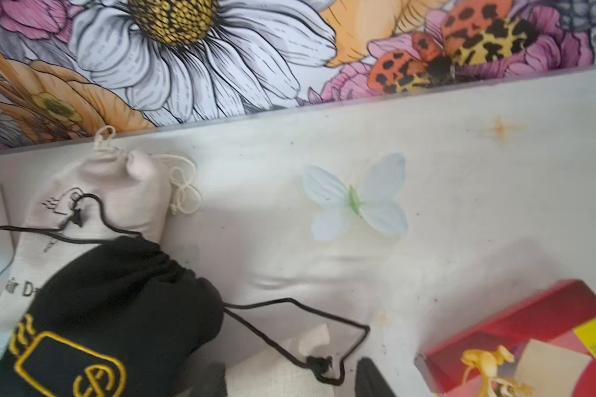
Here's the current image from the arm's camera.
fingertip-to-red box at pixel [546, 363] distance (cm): 16.4
